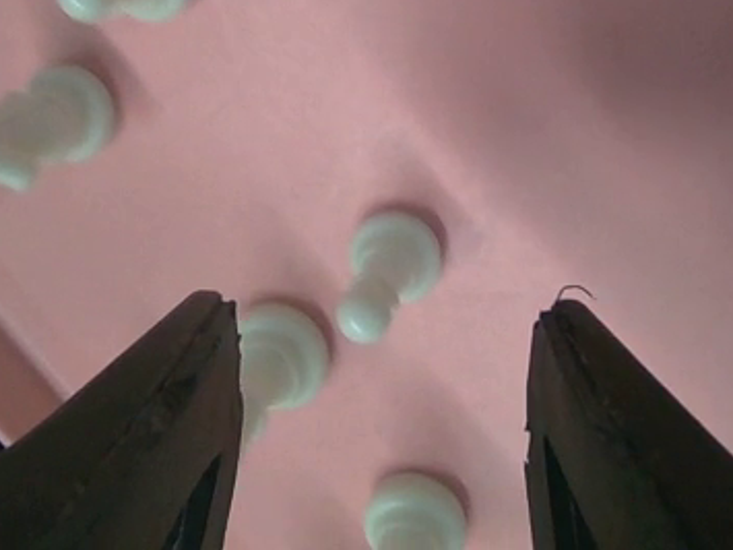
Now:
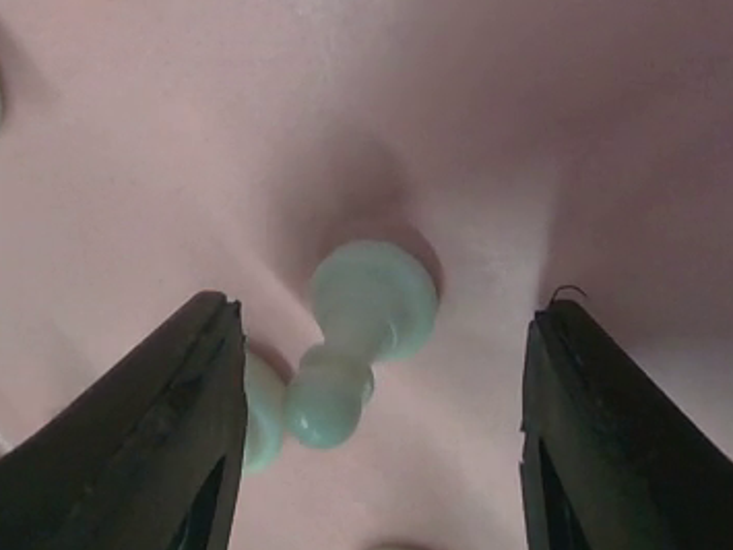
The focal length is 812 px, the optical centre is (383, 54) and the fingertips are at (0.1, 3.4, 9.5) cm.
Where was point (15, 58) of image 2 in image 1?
[130, 83]
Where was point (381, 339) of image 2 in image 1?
[399, 290]
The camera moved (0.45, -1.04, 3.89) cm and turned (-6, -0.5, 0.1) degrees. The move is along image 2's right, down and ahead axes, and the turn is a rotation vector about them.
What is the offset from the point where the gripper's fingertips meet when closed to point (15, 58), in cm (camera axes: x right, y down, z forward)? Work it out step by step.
Same point in image 1: (130, 83)
Lens distortion: small
Corrected for the turn = (130, 83) rotated by (6, 0.5, -0.1) degrees = (137, -2)
Shift in x = 137 - 15 = 122 px
Pixels from centre = 137 - 383 = -246 px
Depth = (focal length * move right - pixels from centre * move ahead) / shift = (812 * 0.45 - (-246) * 3.89) / 122 = (365.4 - (-956.94)) / 122 = 1322.34 / 122 = 10.8 cm
Right of the camera = (x - centre x) * depth / focal length = (15 - 383) * 10.8 / 812 = -4.9 cm
Down from the camera = (y - centre y) * depth / focal length = (58 - 54) * 10.8 / 812 = 0.1 cm
From the fingertips = (right, down, depth) - fingertips = (-4.9, 0.1, 10.8) - (0.1, 3.4, 9.5) = (-5.0, -3.3, 1.3) cm
Between the fingers? no
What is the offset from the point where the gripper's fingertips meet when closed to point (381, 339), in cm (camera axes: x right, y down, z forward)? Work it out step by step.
Same point in image 1: (399, 290)
Lens distortion: small
Corrected for the turn = (399, 290) rotated by (6, 0.5, -0.1) degrees = (406, 200)
Shift in y = 200 - 339 = -139 px
Pixels from centre = 200 - 54 = 146 px
Depth = (focal length * move down - pixels from centre * move ahead) / shift = (812 * (-1.04) - 146 * 3.89) / (-139) = (-844.48 - 567.94) / (-139) = -1412.42 / (-139) = 10.2 cm
Right of the camera = (x - centre x) * depth / focal length = (381 - 383) * 10.2 / 812 = 0.0 cm
Down from the camera = (y - centre y) * depth / focal length = (339 - 54) * 10.2 / 812 = 3.6 cm
From the fingertips = (right, down, depth) - fingertips = (0.0, 3.6, 10.2) - (0.1, 3.4, 9.5) = (-0.1, 0.2, 0.7) cm
Between the fingers? yes
